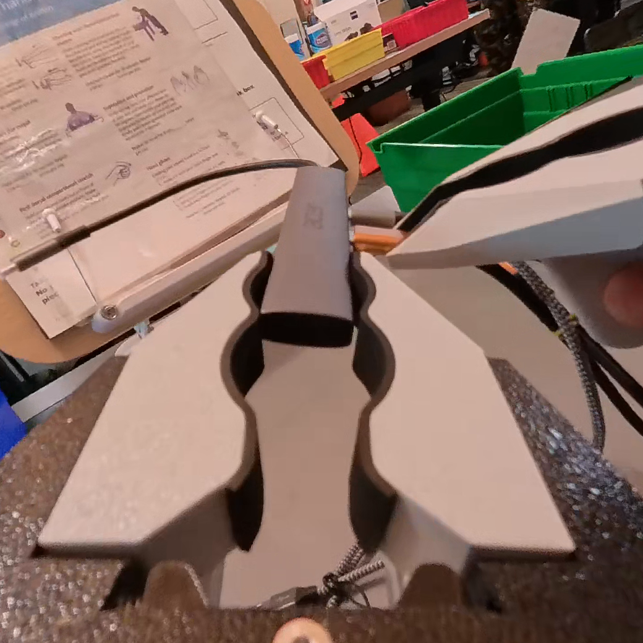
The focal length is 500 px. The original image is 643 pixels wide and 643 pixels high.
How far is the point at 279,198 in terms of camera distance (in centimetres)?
42.0

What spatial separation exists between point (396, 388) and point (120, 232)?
0.344 m

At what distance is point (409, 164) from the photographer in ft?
1.571

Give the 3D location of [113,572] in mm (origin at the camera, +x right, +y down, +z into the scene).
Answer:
(-25, 30, 60)

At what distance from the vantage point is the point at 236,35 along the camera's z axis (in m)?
0.443

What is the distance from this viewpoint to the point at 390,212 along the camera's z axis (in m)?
0.627

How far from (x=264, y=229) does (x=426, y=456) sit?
1.125ft

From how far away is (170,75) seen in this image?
1.366 ft

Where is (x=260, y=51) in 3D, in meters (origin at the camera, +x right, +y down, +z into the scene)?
(-0.057, -0.251, 0.450)

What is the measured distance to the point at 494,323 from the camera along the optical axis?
0.361m

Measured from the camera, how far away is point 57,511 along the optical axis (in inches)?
2.64

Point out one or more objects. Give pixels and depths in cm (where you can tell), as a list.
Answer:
- orange plug (371, 243)
- hub (310, 262): 13.1 cm
- green bin (484, 128): 57.4 cm

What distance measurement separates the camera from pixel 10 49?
1.243ft
